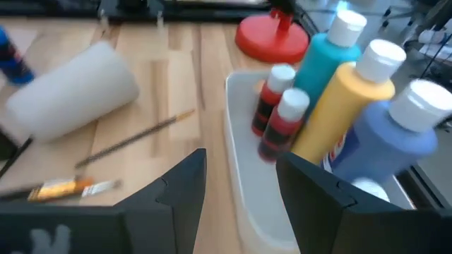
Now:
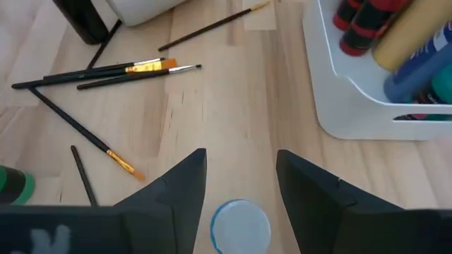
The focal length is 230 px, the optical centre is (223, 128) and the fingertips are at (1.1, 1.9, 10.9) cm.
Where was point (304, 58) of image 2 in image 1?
[226, 169]
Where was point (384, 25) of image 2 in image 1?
[288, 142]
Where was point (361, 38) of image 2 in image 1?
[272, 150]
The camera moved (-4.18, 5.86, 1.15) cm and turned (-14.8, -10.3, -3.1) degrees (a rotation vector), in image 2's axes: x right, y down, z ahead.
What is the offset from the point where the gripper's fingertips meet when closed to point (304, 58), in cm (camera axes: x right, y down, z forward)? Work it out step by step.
Match in image 1: (226, 169)
Lens distortion: small
With the camera's turn undone = (226, 169) rotated by (14.8, 10.3, 3.1) degrees = (267, 110)
Shift in y = 110 - 58 = 52 px
Pixels from centre = 110 - 128 = -18 px
Depth = (focal length * move down - pixels from centre * move ahead) / shift = (230 * 5.86 - (-18) * 1.15) / 52 = (1347.8 - (-20.7)) / 52 = 1368.5 / 52 = 26.3 cm
Right of the camera = (x - centre x) * depth / focal length = (304 - 223) * 26.3 / 230 = 9.3 cm
Down from the camera = (y - centre y) * depth / focal length = (58 - 128) * 26.3 / 230 = -8.0 cm
Offset = (right, down, depth) - fingertips = (9.3, -8.0, 26.3) - (1.1, 1.9, 10.9) = (8.2, -9.9, 15.4) cm
If I closed now, would that point be between the fingertips? no
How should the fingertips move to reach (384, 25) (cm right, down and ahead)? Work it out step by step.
Match in image 1: (288, 142)
Lens distortion: small
With the camera's turn undone = (288, 142) rotated by (14.8, 10.3, 3.1) degrees = (338, 86)
Shift in y = 86 - 25 = 61 px
Pixels from centre = 86 - 128 = -42 px
Depth = (focal length * move down - pixels from centre * move ahead) / shift = (230 * 5.86 - (-42) * 1.15) / 61 = (1347.8 - (-48.3)) / 61 = 1396.1 / 61 = 22.9 cm
Right of the camera: about 16.2 cm
Down from the camera: about -10.4 cm
Offset = (right, down, depth) - fingertips = (16.2, -10.4, 22.9) - (1.1, 1.9, 10.9) = (15.1, -12.3, 12.0) cm
If I closed now, would that point be between the fingertips? no
